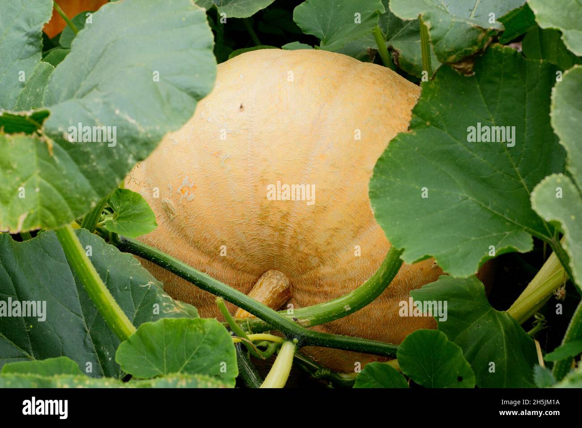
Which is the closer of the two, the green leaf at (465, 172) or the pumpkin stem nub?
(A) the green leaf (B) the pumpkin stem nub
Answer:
(A) the green leaf
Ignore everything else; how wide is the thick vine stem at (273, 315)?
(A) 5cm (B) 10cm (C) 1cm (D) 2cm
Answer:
(D) 2cm
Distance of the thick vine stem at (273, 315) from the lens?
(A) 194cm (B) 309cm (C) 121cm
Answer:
(C) 121cm
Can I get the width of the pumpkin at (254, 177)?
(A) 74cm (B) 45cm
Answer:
(B) 45cm
